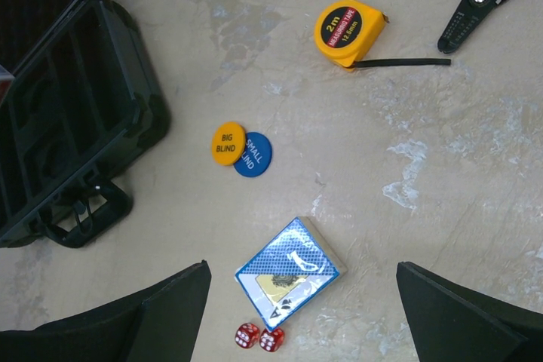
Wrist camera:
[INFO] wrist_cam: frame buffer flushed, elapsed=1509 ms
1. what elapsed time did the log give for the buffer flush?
The log gives 1509 ms.
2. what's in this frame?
A top-down view of a worn beige surface with a card deck, two red dice, two blind buttons, a yellow tape measure, a dark case and part of a black tool, with dark gripper fingers at the bottom.
3. How wide do my fingers need to spread to hold the blue deck located at (290,271), in cm? A rough figure will do.
Approximately 6cm.
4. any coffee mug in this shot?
No, no mug in view.
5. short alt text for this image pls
Poker items and tape measure on worn surface
